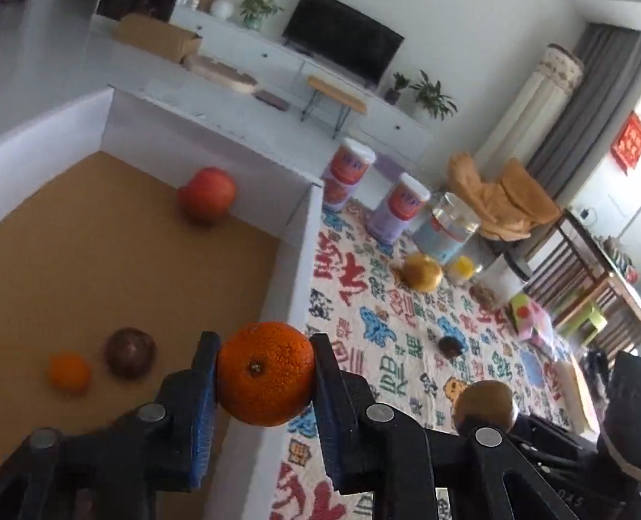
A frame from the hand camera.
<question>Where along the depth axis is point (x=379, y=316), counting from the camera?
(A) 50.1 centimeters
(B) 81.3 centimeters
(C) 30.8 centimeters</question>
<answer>A</answer>
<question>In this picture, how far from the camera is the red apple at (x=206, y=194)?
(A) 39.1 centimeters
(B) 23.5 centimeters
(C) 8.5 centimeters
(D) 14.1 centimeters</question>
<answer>A</answer>
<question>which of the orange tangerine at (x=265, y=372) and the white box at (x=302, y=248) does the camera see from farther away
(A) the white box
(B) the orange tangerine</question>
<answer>A</answer>
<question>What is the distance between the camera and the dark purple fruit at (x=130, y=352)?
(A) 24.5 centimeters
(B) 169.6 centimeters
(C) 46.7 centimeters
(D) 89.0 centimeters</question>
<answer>A</answer>
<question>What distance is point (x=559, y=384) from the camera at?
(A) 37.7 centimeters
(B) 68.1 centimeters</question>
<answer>B</answer>
